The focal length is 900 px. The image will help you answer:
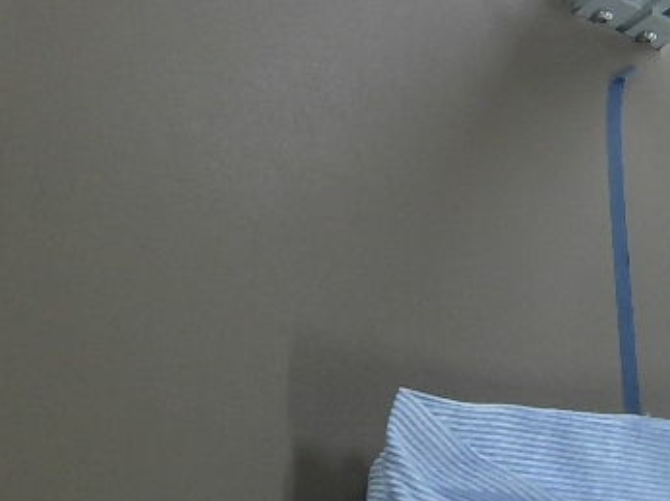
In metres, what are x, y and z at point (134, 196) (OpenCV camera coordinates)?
(-0.073, -0.020, 0.326)

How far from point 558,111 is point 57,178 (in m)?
0.255

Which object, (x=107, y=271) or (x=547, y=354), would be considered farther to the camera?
(x=547, y=354)

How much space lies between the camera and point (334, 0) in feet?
1.326

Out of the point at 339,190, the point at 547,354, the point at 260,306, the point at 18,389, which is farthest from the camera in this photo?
the point at 547,354

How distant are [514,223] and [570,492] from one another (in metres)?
0.121

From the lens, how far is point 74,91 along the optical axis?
12.92 inches

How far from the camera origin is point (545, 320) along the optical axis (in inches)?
15.88

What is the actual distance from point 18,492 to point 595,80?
34.8 centimetres

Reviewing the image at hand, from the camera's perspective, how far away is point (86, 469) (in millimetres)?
287

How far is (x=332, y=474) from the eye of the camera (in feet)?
1.076

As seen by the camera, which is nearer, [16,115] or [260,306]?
[16,115]

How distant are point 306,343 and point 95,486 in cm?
9.5

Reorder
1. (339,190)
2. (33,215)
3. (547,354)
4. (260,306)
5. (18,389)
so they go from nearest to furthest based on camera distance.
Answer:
(18,389)
(33,215)
(260,306)
(339,190)
(547,354)

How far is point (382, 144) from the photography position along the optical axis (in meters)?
0.391

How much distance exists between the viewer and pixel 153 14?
1.168ft

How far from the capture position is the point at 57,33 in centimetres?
33.2

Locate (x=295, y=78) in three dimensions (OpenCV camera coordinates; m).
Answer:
(-0.017, -0.072, 0.379)

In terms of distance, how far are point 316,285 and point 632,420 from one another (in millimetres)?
159

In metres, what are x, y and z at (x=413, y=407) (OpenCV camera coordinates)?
(0.030, 0.060, 0.341)

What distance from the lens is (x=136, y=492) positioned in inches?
11.49

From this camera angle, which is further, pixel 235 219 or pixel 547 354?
pixel 547 354

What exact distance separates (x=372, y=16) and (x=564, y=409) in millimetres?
195
